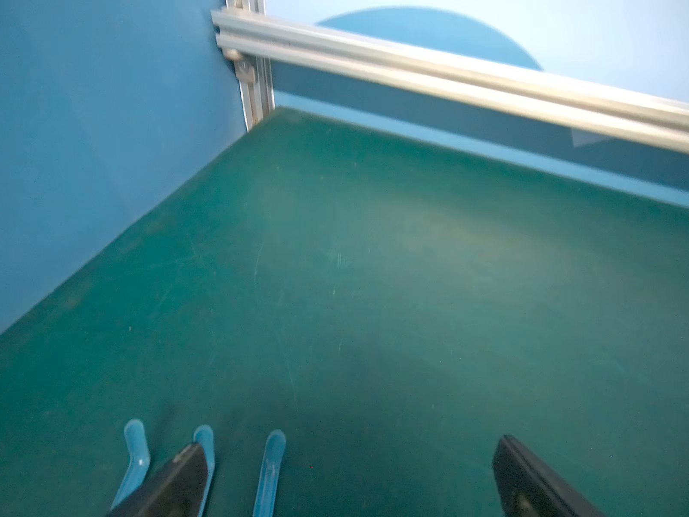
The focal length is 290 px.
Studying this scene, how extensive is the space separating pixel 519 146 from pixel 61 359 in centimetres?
50.0

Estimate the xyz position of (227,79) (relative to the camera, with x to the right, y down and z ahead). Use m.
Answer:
(-0.152, -0.216, 0.386)

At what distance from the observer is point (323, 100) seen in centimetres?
42.6

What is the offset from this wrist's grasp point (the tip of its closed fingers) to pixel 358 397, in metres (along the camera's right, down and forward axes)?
(0.007, 0.024, 0.077)

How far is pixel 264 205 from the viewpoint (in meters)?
0.279

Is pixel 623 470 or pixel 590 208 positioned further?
pixel 590 208

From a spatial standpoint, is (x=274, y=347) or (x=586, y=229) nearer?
(x=274, y=347)

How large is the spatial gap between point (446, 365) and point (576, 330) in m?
0.111

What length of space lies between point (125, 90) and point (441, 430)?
0.362 meters

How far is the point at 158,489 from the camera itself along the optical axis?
0.225 ft

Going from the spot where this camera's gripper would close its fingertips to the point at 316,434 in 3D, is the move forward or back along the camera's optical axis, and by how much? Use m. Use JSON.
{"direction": "forward", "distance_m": 0.063}

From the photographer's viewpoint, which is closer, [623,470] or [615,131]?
[623,470]

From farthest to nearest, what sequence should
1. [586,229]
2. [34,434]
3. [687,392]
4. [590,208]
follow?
[590,208]
[586,229]
[687,392]
[34,434]

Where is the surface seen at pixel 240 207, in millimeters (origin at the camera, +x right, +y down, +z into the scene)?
(-97, -43, 274)

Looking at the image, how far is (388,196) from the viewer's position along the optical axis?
0.304 m

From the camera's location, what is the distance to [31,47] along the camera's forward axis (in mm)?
203

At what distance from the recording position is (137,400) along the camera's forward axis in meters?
0.162

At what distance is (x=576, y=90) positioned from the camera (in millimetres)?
296

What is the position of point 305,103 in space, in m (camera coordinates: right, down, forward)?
(-0.057, -0.211, 0.433)

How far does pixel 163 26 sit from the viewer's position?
0.961 ft

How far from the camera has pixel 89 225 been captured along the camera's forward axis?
265 mm

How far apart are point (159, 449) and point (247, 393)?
48mm

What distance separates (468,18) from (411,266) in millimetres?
280

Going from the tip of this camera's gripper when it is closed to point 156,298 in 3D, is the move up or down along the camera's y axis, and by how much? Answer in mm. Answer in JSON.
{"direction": "up", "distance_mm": 27}

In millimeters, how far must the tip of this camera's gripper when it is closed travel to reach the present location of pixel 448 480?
94

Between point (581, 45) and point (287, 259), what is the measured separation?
0.378 metres

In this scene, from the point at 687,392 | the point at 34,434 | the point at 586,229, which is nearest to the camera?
the point at 34,434
